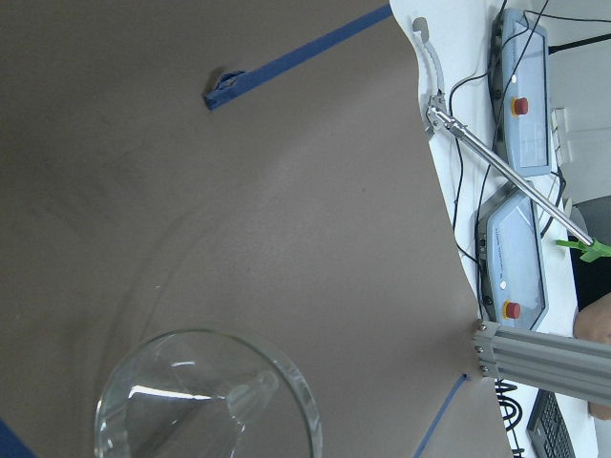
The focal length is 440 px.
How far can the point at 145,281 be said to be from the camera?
0.24 meters

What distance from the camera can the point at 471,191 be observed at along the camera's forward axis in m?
0.77

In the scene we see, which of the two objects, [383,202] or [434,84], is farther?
[434,84]

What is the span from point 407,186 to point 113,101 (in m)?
0.28

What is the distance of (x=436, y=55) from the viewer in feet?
2.14

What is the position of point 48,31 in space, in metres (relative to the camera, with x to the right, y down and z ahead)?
(-0.119, -0.093, 0.204)

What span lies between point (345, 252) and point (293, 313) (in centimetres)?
7.2

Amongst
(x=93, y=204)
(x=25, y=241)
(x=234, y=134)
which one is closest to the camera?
(x=25, y=241)

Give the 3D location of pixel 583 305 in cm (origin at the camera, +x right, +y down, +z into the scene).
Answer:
(83.0, 22.2, 132.3)

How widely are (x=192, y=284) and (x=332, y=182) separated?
0.14 metres

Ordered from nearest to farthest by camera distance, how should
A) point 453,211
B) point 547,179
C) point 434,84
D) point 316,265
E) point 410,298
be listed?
1. point 316,265
2. point 410,298
3. point 434,84
4. point 453,211
5. point 547,179

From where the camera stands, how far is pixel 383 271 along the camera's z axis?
405mm

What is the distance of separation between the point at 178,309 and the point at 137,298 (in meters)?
0.03

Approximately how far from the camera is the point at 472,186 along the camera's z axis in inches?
30.25

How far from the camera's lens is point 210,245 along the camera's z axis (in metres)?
0.27

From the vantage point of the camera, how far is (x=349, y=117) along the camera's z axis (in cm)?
36.3

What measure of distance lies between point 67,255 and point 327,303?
197mm

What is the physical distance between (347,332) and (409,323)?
3.80 inches

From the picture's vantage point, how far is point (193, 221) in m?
0.26

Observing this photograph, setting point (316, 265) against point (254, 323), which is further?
point (316, 265)

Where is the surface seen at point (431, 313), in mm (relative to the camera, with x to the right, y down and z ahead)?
(133, 87, 470)

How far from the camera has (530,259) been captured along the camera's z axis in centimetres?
90.9

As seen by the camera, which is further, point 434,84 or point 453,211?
point 453,211
